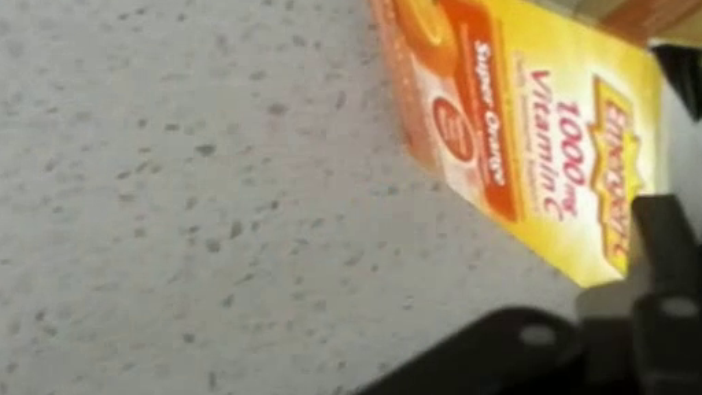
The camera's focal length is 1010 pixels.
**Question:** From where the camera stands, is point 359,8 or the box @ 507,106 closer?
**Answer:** The box @ 507,106.

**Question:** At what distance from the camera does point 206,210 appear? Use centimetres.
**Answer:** 26.5cm.

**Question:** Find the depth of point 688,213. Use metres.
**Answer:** 0.151m.

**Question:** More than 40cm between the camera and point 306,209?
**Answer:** No.

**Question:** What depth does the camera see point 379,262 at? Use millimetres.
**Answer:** 292mm.

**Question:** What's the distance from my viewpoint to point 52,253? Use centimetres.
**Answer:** 25.1cm.

